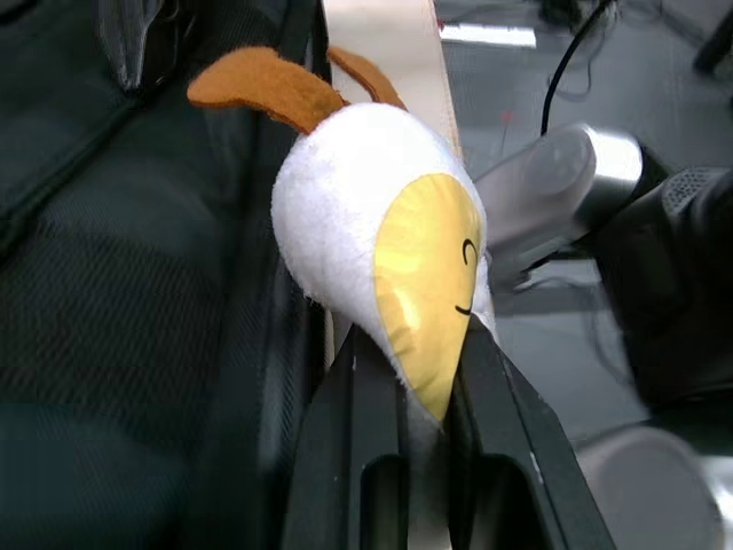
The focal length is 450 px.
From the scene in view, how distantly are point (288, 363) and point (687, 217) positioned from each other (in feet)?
0.851

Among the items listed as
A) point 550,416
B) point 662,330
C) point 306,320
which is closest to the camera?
point 550,416

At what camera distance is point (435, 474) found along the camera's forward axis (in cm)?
6.8

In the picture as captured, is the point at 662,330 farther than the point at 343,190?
Yes

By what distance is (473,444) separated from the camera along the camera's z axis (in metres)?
0.061

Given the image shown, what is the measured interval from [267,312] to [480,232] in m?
0.046

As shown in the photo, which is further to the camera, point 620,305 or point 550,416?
point 620,305

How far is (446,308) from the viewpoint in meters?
0.067

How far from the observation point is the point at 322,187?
70mm

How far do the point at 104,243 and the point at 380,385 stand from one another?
6.6 centimetres

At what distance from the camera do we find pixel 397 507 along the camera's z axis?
6.0cm

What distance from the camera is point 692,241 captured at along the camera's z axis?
0.806 ft

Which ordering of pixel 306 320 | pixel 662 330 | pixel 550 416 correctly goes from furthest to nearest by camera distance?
pixel 662 330 > pixel 306 320 > pixel 550 416

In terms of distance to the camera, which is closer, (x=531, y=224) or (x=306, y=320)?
(x=306, y=320)

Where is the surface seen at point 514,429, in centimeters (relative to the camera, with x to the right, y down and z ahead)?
(2.1, 2.2, 6.2)

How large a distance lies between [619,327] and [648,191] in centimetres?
9.8

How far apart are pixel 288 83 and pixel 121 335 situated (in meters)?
0.056

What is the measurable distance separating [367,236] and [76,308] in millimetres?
59

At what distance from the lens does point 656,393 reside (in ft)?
0.891

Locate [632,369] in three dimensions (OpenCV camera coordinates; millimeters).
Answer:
(177, 64, 295)

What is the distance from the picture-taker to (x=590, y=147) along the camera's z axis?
1.038 feet

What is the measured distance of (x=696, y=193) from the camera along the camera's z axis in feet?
0.836

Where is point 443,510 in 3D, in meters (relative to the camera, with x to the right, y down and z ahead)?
(0.012, 0.037, 0.069)
